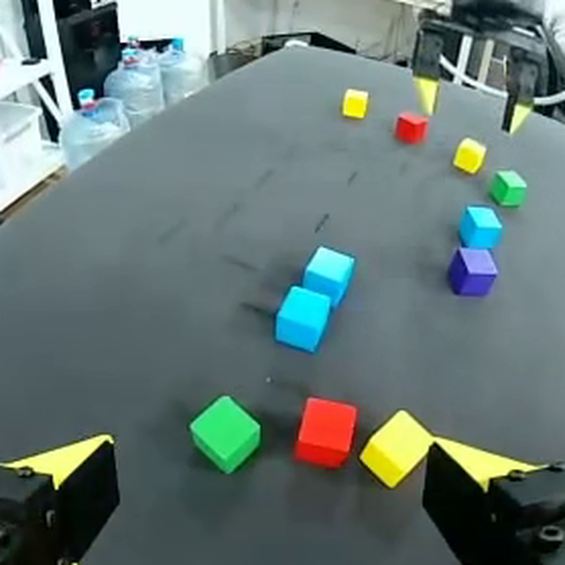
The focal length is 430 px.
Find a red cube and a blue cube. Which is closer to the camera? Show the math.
Red cube: pixel (328, 421), depth: about 23.9 cm
Blue cube: pixel (301, 318), depth: about 29.0 cm
Compare the depths: 23.9 < 29.0
Closer: red cube
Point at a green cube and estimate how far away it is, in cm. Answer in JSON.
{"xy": [224, 431], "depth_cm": 23.3}
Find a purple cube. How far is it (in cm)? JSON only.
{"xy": [474, 269], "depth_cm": 32.5}
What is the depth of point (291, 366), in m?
0.30
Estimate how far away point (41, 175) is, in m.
1.54
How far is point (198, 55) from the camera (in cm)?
180.2
